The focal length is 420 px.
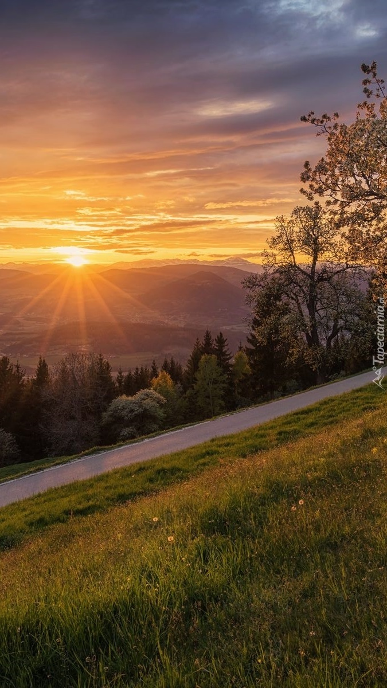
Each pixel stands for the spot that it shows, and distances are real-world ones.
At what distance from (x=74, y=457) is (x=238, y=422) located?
7862mm

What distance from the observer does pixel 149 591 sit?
3.71 metres

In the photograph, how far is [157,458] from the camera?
47.4ft

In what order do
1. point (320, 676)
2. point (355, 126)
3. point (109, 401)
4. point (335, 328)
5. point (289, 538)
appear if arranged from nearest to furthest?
point (320, 676), point (289, 538), point (355, 126), point (335, 328), point (109, 401)

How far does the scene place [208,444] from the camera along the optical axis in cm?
1519

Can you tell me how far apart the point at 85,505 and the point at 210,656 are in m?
8.57

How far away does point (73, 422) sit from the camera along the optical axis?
5394 cm

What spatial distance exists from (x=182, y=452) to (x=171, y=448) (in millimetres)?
2388

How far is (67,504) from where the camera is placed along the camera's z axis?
11.0m

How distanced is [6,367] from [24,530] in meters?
62.0

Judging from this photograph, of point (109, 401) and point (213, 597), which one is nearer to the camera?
point (213, 597)

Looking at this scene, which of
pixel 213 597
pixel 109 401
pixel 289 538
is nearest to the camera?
pixel 213 597

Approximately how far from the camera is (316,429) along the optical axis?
14766 millimetres

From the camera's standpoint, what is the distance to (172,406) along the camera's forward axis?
227 feet

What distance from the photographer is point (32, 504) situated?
1201 cm

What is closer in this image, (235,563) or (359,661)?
(359,661)

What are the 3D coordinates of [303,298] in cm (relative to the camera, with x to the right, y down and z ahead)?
(845, -352, 3266)

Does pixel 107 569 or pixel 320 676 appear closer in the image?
pixel 320 676

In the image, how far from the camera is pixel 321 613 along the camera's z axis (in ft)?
10.7

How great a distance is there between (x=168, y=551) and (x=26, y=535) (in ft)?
21.0

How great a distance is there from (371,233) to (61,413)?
4848cm

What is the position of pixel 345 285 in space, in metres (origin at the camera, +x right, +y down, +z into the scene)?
(11.51, -4.41, 32.06)

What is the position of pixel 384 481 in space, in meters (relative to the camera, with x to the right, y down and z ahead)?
(2.72, 1.96, 6.03)
